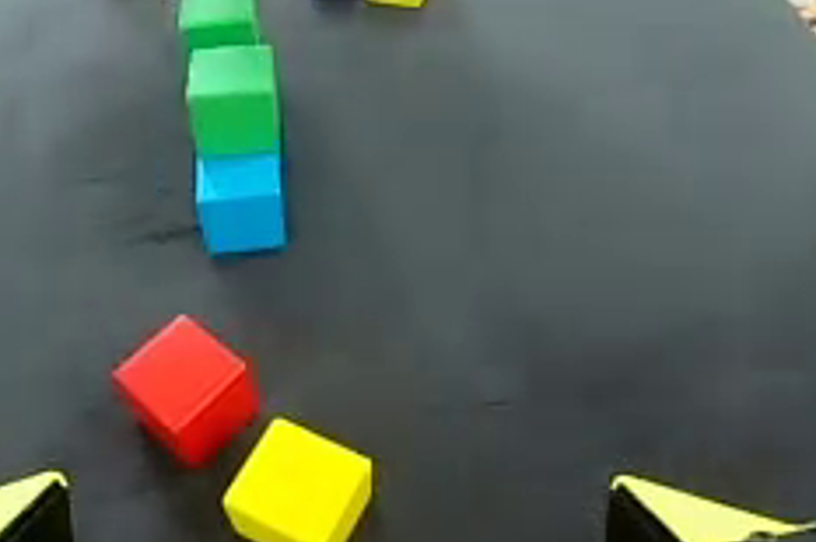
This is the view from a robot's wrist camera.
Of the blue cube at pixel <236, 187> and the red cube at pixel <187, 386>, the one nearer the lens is the red cube.
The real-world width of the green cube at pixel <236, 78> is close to 3.1 centimeters.
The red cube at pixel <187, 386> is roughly 3.5 centimeters across.
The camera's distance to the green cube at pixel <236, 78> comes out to 26.1 centimeters.
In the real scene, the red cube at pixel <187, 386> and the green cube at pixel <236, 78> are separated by 11.1 centimeters, point to point.
